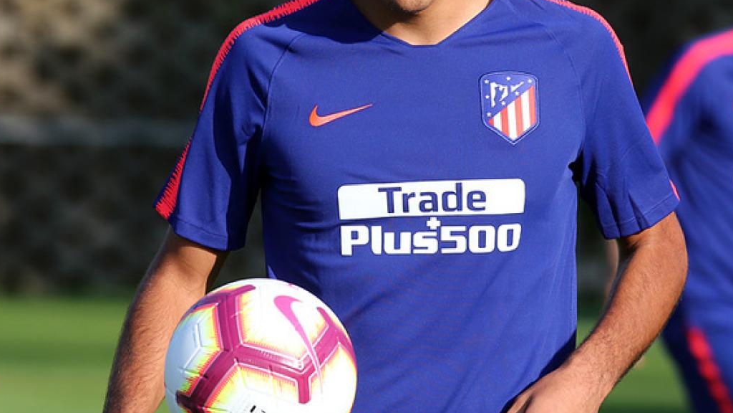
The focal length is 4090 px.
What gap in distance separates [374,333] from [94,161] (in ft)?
123

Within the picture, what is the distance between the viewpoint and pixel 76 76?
4558cm

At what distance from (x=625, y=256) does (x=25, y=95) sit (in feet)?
123

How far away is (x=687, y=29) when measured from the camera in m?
45.6

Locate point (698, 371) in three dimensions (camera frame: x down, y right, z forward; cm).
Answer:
(61, 123, 1511)

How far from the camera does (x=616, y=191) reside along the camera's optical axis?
8.13m

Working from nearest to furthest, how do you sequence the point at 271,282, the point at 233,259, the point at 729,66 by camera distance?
the point at 271,282 < the point at 729,66 < the point at 233,259

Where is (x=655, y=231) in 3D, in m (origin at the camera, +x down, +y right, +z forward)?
(0.05, 0.58, 8.20)

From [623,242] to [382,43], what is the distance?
0.66 metres

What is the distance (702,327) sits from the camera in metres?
15.0

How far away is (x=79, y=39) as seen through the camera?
45.7 m

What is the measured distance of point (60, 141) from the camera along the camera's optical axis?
147ft

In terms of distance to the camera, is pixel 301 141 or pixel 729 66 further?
pixel 729 66

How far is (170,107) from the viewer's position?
1805 inches

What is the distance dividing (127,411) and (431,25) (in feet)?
3.20

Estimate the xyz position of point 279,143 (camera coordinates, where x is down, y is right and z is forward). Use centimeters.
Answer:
(-12, -17, 789)

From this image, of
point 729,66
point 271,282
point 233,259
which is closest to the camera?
point 271,282

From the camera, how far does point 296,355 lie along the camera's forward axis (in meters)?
7.48

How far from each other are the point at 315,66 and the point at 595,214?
0.65m

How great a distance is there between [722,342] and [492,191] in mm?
7201

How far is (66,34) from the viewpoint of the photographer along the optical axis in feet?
150

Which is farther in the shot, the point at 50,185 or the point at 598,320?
the point at 50,185

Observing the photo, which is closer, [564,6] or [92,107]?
[564,6]
